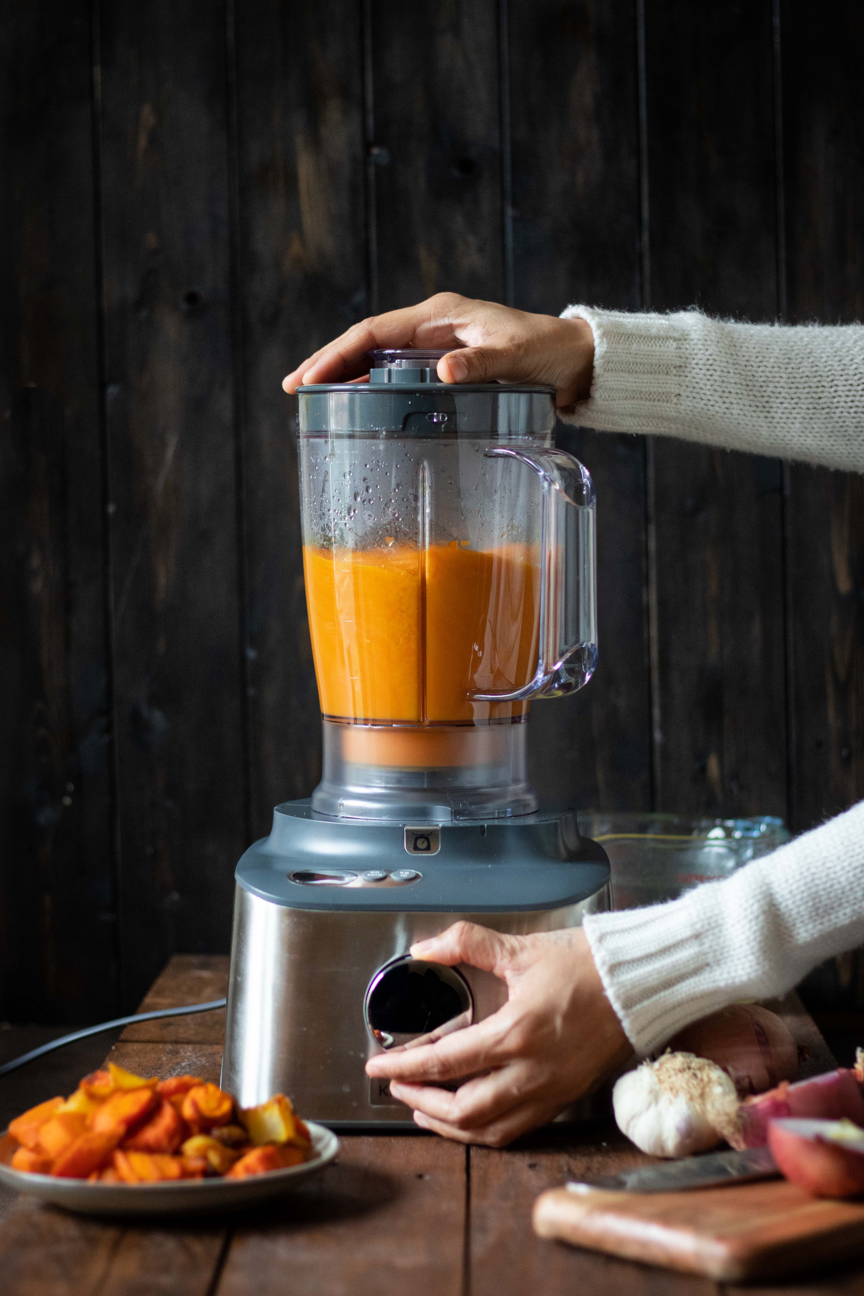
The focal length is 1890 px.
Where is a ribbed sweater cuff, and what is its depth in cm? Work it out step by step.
Pixel: (658, 967)
Opposite edges: (656, 905), (660, 1045)
Size in the image = √((660 - 656)² + (1045 - 905)²) = 140 px
Physical size ≈ 7.0 cm
Depth = focal length × physical size / size in the image = 1890 × 7.0 / 140 = 94.5 cm
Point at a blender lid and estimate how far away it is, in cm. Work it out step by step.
Pixel: (424, 402)
Opposite edges: (297, 394), (553, 407)
Size in the image = √((553 - 297)² + (407 - 394)²) = 256 px
Physical size ≈ 14.1 cm
Depth = focal length × physical size / size in the image = 1890 × 14.1 / 256 = 104.1 cm
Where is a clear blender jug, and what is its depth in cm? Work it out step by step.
Pixel: (438, 587)
Opposite edges: (438, 820), (442, 354)
Size in the image = √((442 - 438)² + (820 - 354)²) = 466 px
Physical size ≈ 26.0 cm
Depth = focal length × physical size / size in the image = 1890 × 26.0 / 466 = 105.5 cm
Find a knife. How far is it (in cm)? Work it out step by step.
Pixel: (689, 1173)
Opposite edges: (570, 1189), (775, 1163)
Size in the image = √((775 - 570)² + (1189 - 1163)²) = 207 px
Physical size ≈ 9.6 cm
Depth = focal length × physical size / size in the image = 1890 × 9.6 / 207 = 87.7 cm
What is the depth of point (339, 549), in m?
1.065
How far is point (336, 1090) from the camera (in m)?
0.972
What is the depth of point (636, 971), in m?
0.947
